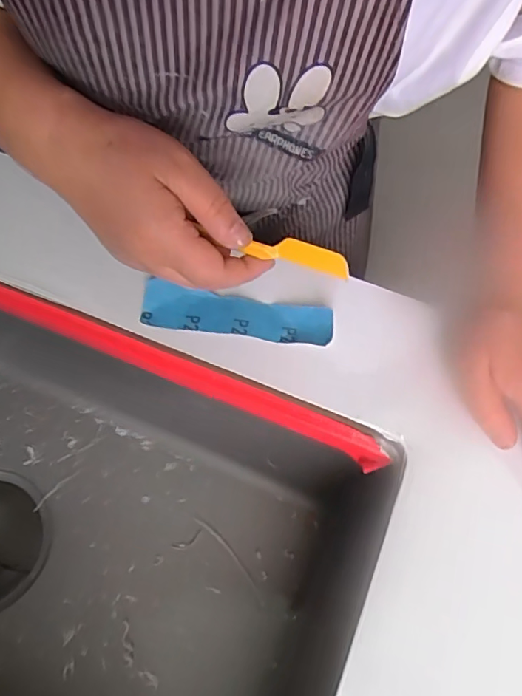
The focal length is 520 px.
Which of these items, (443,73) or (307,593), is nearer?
(443,73)

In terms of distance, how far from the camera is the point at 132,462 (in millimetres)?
542

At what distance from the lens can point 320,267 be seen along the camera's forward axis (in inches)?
12.41

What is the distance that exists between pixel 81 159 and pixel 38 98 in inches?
1.66

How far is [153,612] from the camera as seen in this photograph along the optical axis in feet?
1.61

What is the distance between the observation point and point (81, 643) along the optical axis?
477mm

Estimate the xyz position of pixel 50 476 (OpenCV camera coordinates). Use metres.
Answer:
(-0.214, 0.131, 0.534)

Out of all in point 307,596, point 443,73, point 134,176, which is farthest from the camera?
point 307,596

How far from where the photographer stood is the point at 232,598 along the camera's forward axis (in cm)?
49.4

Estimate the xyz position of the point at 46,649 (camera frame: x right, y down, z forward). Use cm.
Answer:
(-19.5, 27.5, 47.8)

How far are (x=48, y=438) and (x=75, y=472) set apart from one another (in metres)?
0.05

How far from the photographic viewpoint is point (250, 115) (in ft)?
1.04

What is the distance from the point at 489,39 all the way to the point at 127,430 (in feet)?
1.49

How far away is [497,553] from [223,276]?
26.7 centimetres

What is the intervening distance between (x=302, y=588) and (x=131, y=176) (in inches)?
15.50

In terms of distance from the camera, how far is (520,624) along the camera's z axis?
32.8 centimetres

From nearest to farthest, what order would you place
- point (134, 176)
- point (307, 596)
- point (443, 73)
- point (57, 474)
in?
point (134, 176), point (443, 73), point (307, 596), point (57, 474)

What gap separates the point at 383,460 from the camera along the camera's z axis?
0.37 m

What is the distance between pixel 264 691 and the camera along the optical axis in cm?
44.9

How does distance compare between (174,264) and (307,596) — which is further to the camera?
(307,596)

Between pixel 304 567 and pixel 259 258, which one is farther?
pixel 304 567

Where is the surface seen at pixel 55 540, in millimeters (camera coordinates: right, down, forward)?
(-201, 189, 515)

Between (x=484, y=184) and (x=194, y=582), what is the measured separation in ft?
1.41
